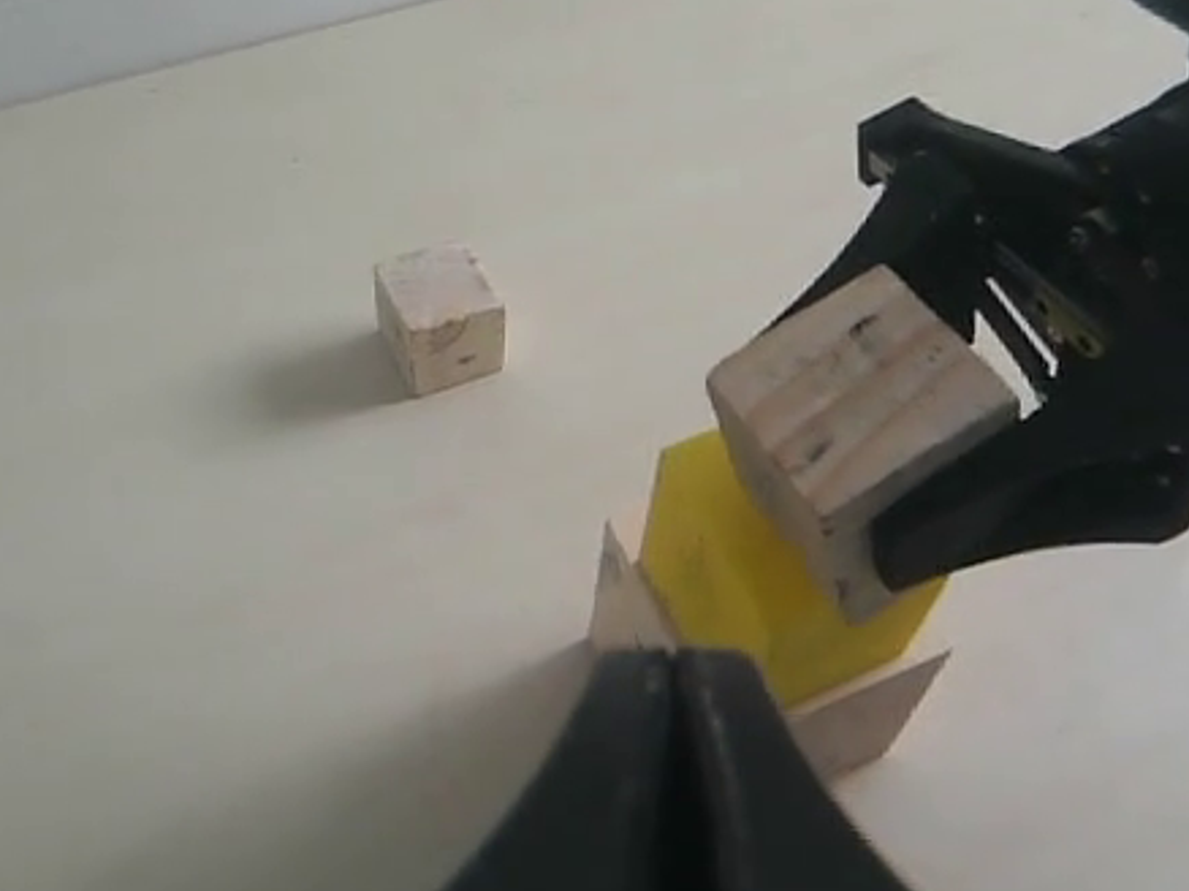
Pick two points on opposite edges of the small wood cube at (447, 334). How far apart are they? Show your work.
Real size ≈ 5.4 cm
Endpoints: (419, 250), (463, 381)
Apparent size = √((463 - 419)² + (381 - 250)²) = 138 px
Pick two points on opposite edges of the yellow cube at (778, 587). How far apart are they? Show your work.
Real size ≈ 8.2 cm
Endpoints: (652, 504), (888, 659)
Apparent size = √((888 - 652)² + (659 - 504)²) = 282 px
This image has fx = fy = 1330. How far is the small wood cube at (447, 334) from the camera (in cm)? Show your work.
Depth = focal length · real size / apparent size = 1330 · 5.4 / 138 = 52.0 cm
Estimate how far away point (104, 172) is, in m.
0.58
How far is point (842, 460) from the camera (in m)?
0.29
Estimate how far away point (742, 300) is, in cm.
58.1
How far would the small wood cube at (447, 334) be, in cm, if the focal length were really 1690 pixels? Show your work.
Depth = focal length · real size / apparent size = 1690 · 5.4 / 138 = 66.1 cm
